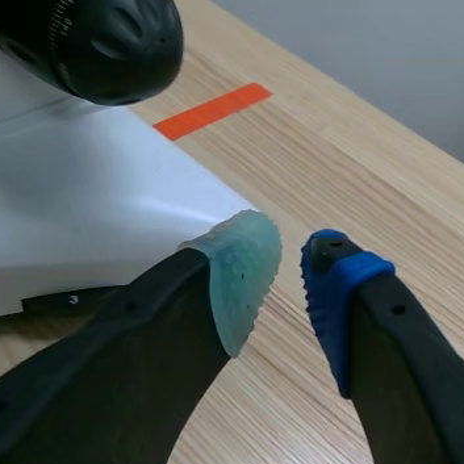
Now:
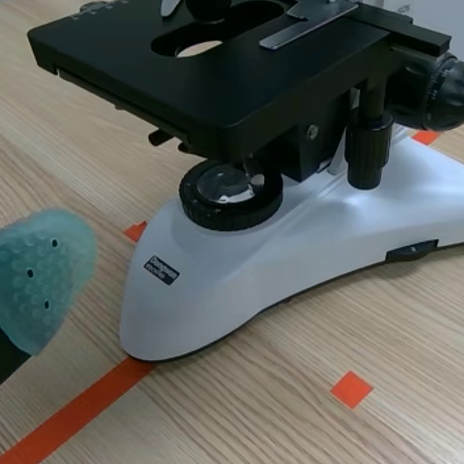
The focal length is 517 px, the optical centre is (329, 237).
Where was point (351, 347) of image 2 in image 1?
out of view
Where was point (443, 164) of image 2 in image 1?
[161, 161]
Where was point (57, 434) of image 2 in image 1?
out of view
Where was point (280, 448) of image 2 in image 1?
out of view
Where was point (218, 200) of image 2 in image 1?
out of view
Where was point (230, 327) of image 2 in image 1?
out of view
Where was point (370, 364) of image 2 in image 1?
out of view
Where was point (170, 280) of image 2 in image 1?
out of view
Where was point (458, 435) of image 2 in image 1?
out of view
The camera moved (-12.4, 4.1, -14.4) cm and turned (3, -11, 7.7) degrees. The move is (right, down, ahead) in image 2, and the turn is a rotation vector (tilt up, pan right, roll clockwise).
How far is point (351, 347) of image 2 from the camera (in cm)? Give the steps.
Match in image 1: out of view, so can't triangulate
Estimated depth ~ 34.5 cm
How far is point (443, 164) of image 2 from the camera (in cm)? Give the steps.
Match in image 1: (161, 161)
Lens distortion: small
Corrected for the turn = (161, 161) rotated by (-3, 11, -7.7) degrees = (259, 207)
Disparity in x = 259 - 443 = -184 px
Pixels from centre = 259 - 329 = -70 px
Depth = (focal length * move right - pixels from centre * move ahead) / disparity = (517 * (-12.4) - (-70) * (-14.4)) / (-184) = (-6410.8 - 1008) / (-184) = -7418.8 / (-184) = 40.3 cm
